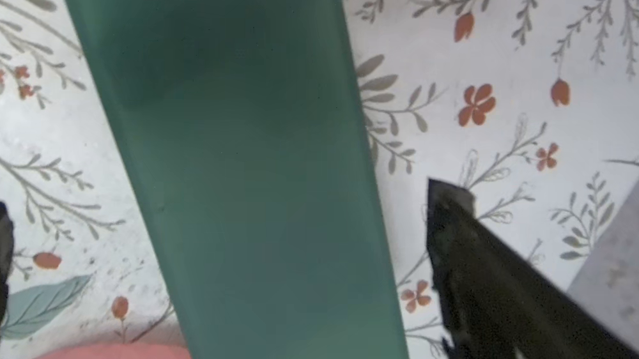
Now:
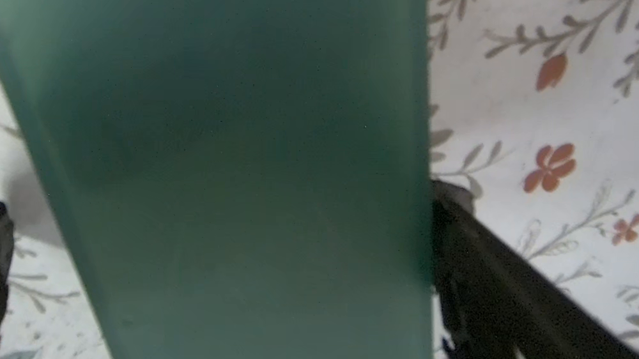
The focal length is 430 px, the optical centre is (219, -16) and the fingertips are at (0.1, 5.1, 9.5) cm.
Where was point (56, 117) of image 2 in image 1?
[109, 55]
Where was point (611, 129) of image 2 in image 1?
[518, 72]
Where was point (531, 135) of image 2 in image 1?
[457, 77]
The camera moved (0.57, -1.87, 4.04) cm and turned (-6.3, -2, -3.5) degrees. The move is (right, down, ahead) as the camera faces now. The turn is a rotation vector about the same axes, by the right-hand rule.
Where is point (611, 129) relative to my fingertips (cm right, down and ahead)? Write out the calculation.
Same point in image 1: (518, 72)
Lens distortion: small
Without the rotation = (518, 72) rotated by (6.3, 2, 3.5) degrees = (530, 44)
Shift in y = 44 - 129 = -85 px
Pixels from centre = 44 - (-16) = 60 px
Depth = (focal length * move down - pixels from centre * move ahead) / shift = (430 * (-1.87) - 60 * 4.04) / (-85) = (-804.1 - 242.4) / (-85) = -1046.5 / (-85) = 12.3 cm
Right of the camera ~ 11.2 cm
Down from the camera ~ 3.9 cm
From the fingertips = (right, down, depth) - fingertips = (11.2, 3.9, 12.3) - (0.1, 5.1, 9.5) = (11.1, -1.2, 2.8) cm
If I closed now, would that point be between the fingertips? no
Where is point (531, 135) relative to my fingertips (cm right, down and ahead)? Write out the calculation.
Same point in image 1: (457, 77)
Lens distortion: small
Without the rotation = (457, 77) rotated by (6.3, 2, 3.5) degrees = (467, 45)
Shift in y = 45 - 135 = -90 px
Pixels from centre = 45 - (-16) = 61 px
Depth = (focal length * move down - pixels from centre * move ahead) / shift = (430 * (-1.87) - 61 * 4.04) / (-90) = (-804.1 - 246.44) / (-90) = -1050.54 / (-90) = 11.7 cm
Right of the camera ~ 8.5 cm
Down from the camera ~ 3.8 cm
From the fingertips = (right, down, depth) - fingertips = (8.5, 3.8, 11.7) - (0.1, 5.1, 9.5) = (8.4, -1.3, 2.2) cm
If I closed now, would that point be between the fingertips? no
